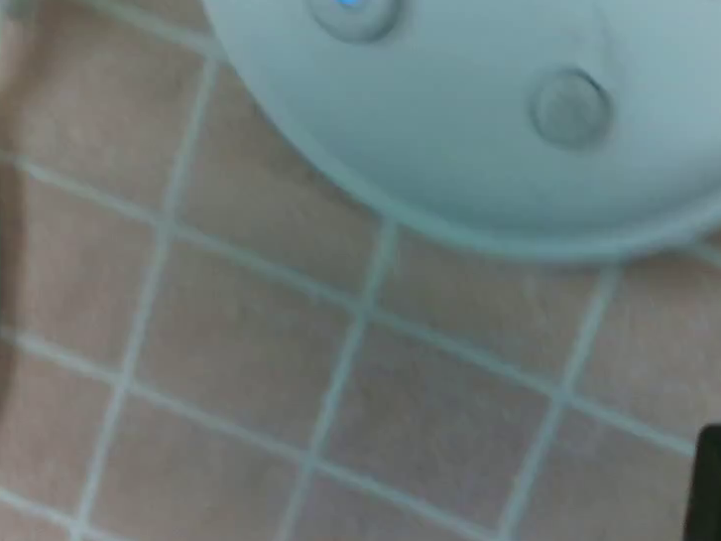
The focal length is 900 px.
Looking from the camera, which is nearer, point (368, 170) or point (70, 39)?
point (368, 170)

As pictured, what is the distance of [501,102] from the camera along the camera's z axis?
0.520 ft

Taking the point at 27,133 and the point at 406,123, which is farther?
the point at 27,133

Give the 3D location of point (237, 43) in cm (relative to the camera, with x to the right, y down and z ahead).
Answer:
(-2.2, -4.2, 16.7)

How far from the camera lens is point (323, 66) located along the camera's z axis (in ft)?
0.534

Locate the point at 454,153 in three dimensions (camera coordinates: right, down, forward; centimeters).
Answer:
(1.7, -2.1, 16.3)

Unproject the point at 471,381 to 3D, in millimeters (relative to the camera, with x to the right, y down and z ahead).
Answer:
(25, 25, 202)

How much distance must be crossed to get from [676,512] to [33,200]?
0.162 metres

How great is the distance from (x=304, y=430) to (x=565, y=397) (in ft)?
0.199

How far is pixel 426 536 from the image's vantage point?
0.212 meters

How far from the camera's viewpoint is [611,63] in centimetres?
15.4

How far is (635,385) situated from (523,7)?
88 millimetres

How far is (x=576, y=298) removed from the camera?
7.61 inches

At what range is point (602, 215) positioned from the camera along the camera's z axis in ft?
0.532

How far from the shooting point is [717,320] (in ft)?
0.620

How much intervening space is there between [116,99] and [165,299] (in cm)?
4.6

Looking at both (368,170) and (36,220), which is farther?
(36,220)

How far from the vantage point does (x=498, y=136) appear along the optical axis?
0.160 meters

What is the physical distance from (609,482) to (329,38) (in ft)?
0.381

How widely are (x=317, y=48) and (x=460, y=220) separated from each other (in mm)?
41

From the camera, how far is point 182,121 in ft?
0.659
